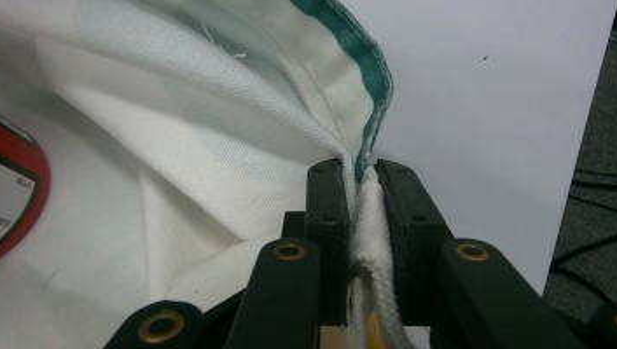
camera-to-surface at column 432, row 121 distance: 172 mm
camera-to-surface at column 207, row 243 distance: 145 mm
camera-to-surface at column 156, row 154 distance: 140 mm
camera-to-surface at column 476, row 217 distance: 156 mm
